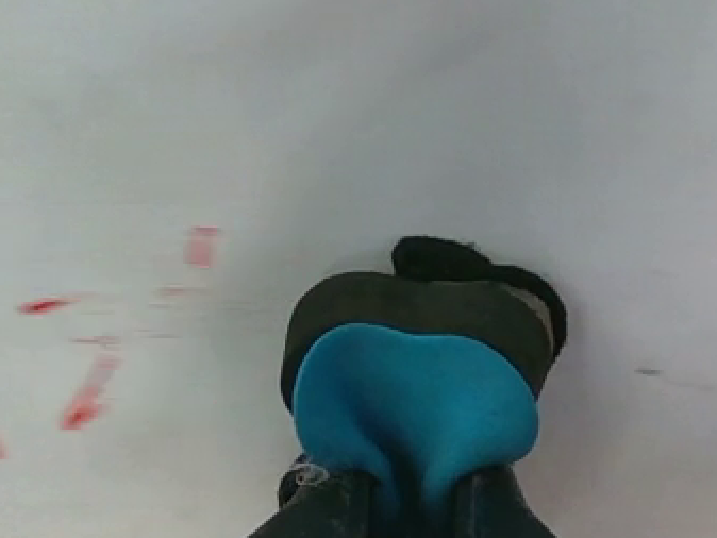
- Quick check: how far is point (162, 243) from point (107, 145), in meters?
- 0.016 m
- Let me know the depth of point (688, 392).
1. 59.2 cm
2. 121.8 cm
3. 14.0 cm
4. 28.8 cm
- 3
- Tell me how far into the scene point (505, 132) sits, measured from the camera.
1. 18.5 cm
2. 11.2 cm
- 2
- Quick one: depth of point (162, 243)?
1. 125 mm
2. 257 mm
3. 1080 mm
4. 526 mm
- 1
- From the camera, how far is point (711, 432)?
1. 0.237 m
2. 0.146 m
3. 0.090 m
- 2
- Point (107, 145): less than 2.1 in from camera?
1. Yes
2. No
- 2
